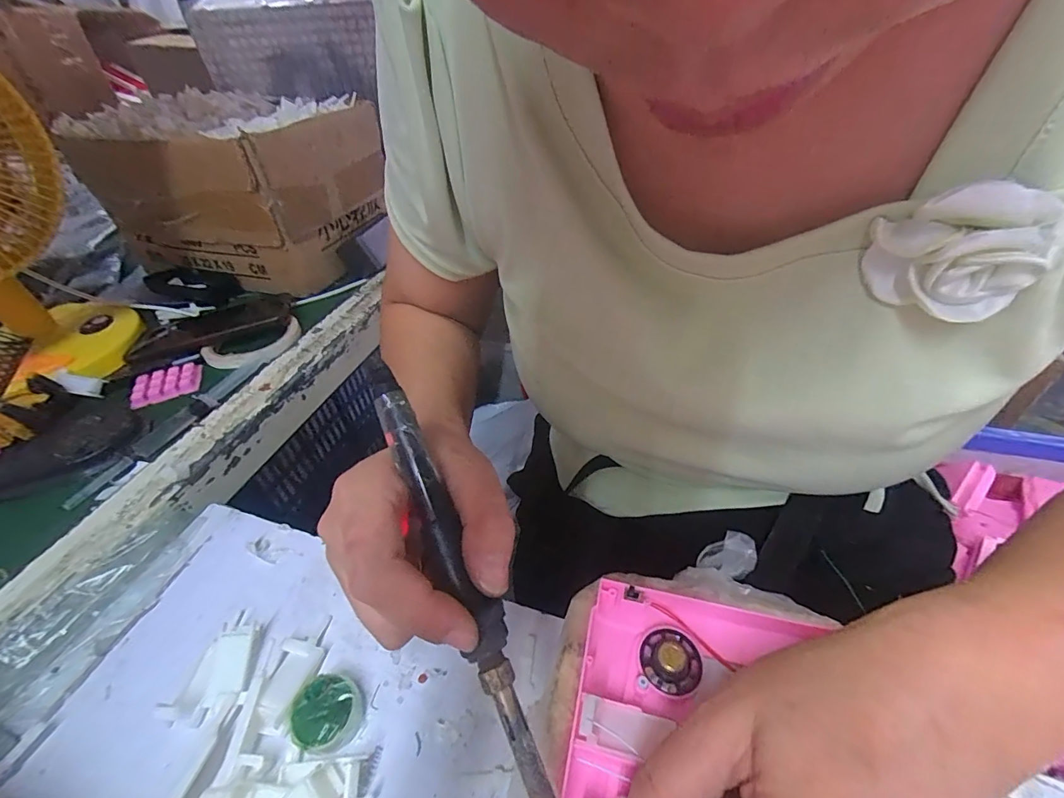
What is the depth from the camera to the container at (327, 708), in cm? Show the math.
Edge pixels: (327, 673), (326, 753)
True size across the view ≈ 4.1 cm
Size in the image = √((327 − 326)² + (753 − 673)²) = 80 px
Focal length ≈ 450 px
Distance from the camera = focal length × true size ÷ size in the image = 450 × 4.1 ÷ 80 = 23.1 cm
